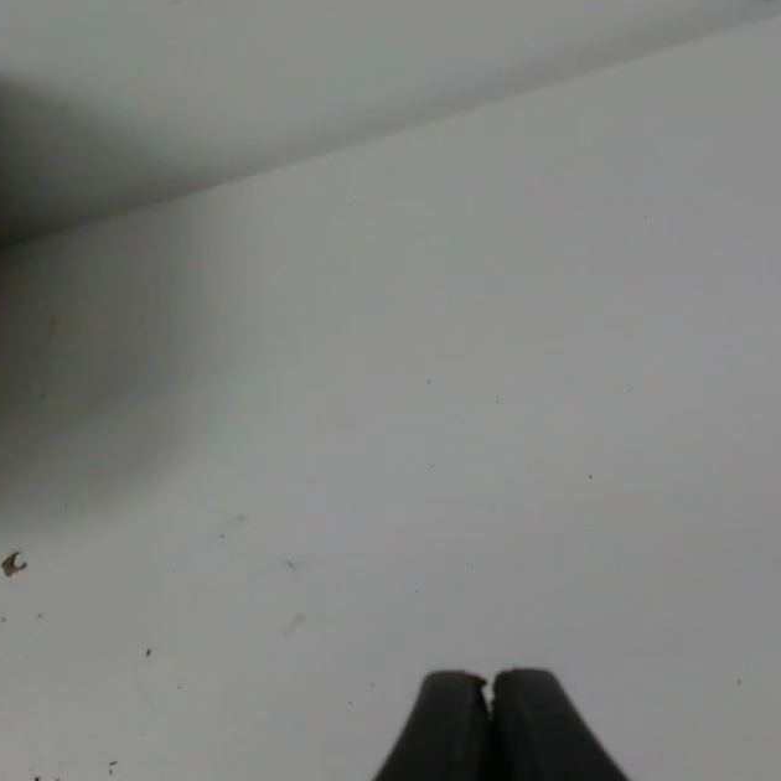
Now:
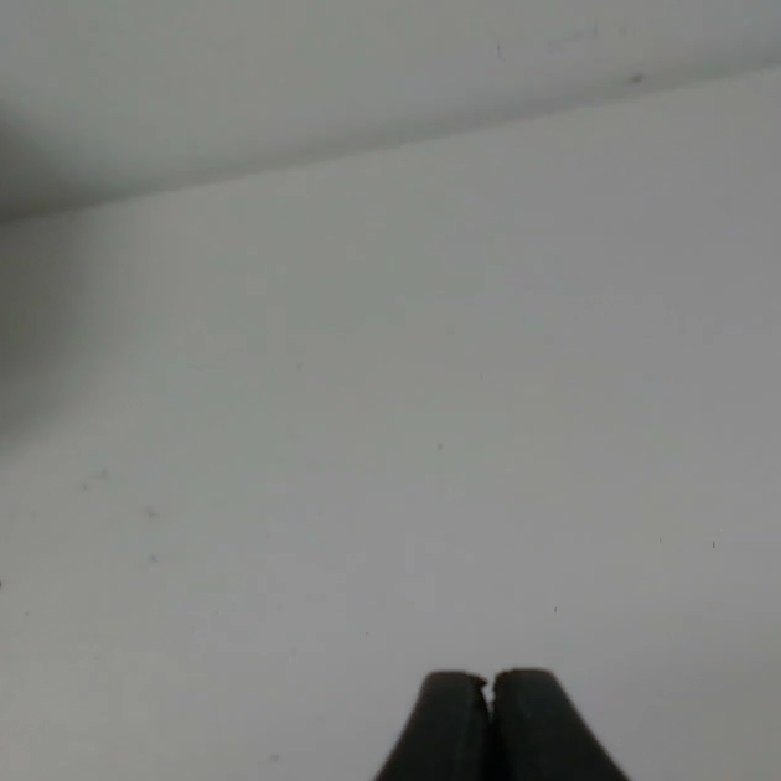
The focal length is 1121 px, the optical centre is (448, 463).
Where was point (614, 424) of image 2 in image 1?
[773, 441]
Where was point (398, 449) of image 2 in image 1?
[538, 479]
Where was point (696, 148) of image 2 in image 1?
out of view
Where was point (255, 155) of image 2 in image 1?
[355, 121]
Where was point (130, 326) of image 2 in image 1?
[245, 338]
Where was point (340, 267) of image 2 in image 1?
[456, 254]
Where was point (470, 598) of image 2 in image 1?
[631, 661]
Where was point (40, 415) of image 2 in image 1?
[165, 450]
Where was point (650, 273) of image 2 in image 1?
out of view
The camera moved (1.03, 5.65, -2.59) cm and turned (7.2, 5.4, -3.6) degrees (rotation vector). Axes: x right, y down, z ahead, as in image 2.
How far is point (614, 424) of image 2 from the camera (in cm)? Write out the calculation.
Match in image 1: (773, 441)
Lens distortion: small
Corrected for the turn = (773, 441) rotated by (-7.2, -5.4, 3.6) degrees = (659, 598)
Disparity in y = 598 - 424 = 174 px
Pixels from centre = 598 - 463 = 135 px
Depth = (focal length * move down - pixels from centre * move ahead) / disparity = (1121 * 5.65 - 135 * (-2.59)) / 174 = (6333.65 - (-349.65)) / 174 = 6683.3 / 174 = 38.4 cm
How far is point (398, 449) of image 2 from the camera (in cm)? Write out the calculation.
Match in image 1: (538, 479)
Lens distortion: small
Corrected for the turn = (538, 479) rotated by (-7.2, -5.4, 3.6) degrees = (427, 623)
Disparity in y = 623 - 449 = 174 px
Pixels from centre = 623 - 463 = 160 px
Depth = (focal length * move down - pixels from centre * move ahead) / disparity = (1121 * 5.65 - 160 * (-2.59)) / 174 = (6333.65 - (-414.4)) / 174 = 6748.05 / 174 = 38.8 cm
